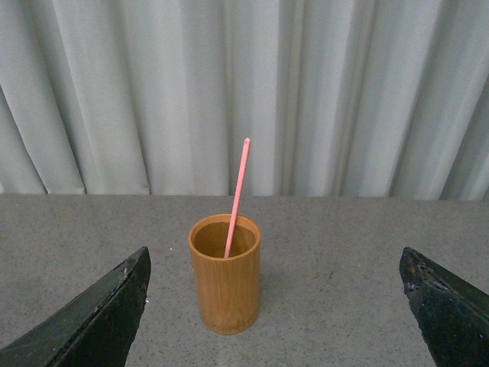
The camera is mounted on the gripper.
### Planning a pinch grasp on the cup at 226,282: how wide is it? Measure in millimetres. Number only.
76

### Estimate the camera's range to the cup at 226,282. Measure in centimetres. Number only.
33.0

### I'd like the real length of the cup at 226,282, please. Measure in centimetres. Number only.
14.7

